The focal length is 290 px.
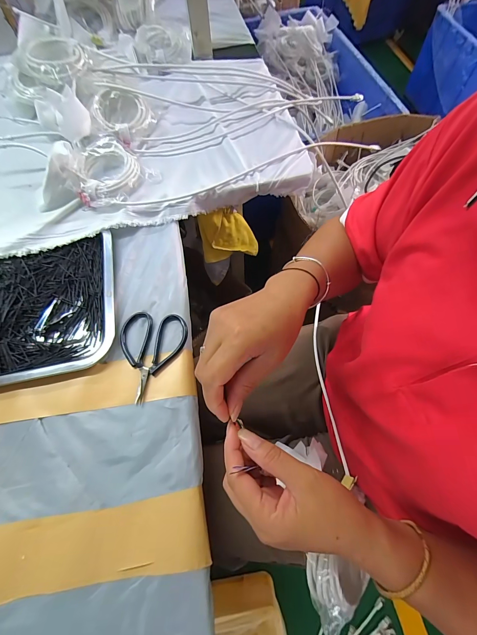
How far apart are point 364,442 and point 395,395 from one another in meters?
0.104

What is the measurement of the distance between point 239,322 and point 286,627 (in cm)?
79.0

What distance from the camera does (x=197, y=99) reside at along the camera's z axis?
0.551m

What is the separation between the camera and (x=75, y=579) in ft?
0.934

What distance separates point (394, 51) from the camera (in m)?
1.910

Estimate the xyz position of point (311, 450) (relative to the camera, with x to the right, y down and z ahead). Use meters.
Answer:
(0.085, 0.153, 0.335)

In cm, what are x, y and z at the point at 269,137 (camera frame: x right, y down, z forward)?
(5.5, -31.7, 51.1)

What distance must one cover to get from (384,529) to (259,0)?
1504 mm

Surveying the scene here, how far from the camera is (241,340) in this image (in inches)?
9.18

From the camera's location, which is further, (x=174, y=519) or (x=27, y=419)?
(x=27, y=419)

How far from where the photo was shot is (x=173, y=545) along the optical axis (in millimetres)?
290

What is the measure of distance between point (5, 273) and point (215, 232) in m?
0.375

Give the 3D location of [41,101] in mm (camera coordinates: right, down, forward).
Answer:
(-327, -358, 481)

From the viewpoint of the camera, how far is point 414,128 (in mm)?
912

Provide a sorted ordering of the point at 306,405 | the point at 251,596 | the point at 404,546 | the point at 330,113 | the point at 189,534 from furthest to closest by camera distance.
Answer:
the point at 330,113, the point at 251,596, the point at 306,405, the point at 189,534, the point at 404,546

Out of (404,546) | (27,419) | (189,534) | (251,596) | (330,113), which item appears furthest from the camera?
(330,113)

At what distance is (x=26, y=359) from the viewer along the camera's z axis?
376 mm

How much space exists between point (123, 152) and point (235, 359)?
1.398 ft

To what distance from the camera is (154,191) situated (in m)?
0.466

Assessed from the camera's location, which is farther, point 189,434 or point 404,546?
point 189,434

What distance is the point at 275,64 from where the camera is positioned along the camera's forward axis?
3.702ft

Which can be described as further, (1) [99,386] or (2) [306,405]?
(2) [306,405]

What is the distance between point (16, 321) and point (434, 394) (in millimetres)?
479
